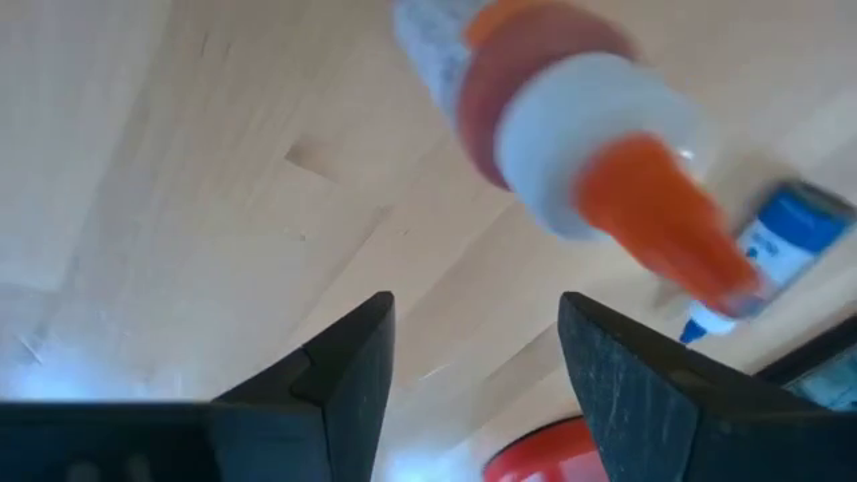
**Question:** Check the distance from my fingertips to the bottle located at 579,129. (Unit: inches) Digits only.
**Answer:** 2.3

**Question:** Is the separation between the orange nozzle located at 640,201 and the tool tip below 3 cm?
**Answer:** No

